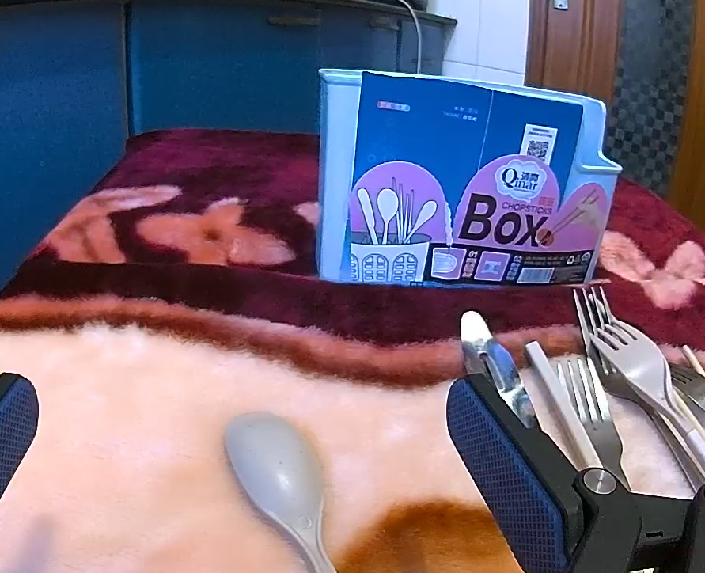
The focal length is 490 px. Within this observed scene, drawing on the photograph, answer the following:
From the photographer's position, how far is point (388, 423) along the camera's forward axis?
181mm

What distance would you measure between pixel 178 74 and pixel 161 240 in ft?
1.45

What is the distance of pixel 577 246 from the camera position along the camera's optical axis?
0.928 feet

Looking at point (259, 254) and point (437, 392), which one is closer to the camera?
point (437, 392)

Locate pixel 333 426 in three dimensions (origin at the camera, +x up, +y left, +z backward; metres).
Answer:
(-0.052, 0.006, -0.177)

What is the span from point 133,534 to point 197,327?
0.11m

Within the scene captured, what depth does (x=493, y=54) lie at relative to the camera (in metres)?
1.44

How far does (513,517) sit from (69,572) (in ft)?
0.39

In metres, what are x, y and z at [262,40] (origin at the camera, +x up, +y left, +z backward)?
(0.418, 0.141, -0.750)

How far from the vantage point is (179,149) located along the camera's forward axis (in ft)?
1.50

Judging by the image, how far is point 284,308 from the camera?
0.777ft

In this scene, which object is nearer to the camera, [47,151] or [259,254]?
[259,254]

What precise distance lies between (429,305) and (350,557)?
0.14 meters

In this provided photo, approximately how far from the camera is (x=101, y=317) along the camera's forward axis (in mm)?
210

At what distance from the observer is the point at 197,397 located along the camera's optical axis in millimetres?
179

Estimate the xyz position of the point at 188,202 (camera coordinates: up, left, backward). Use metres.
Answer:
(0.061, 0.119, -0.339)

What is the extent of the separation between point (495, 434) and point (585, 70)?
154.8 cm

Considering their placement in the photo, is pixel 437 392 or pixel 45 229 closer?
pixel 437 392

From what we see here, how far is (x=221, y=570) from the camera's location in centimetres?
12.0

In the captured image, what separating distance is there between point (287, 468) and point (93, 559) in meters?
0.07

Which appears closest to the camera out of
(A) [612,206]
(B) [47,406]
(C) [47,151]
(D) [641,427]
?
(B) [47,406]

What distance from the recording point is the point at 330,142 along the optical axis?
0.807 ft

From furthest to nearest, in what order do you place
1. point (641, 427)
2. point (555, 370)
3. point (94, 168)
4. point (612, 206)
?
point (94, 168) > point (612, 206) > point (555, 370) > point (641, 427)
